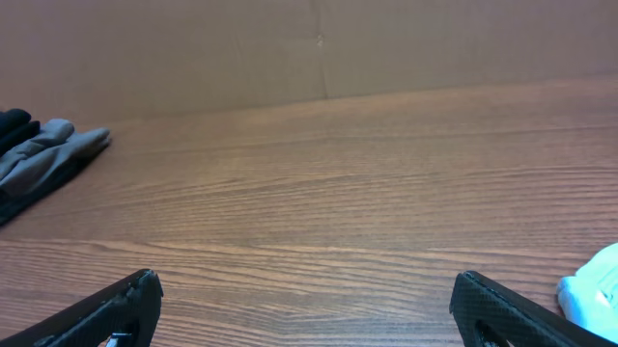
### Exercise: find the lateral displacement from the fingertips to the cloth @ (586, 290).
0.192 meters to the right

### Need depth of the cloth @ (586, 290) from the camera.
around 0.213 meters

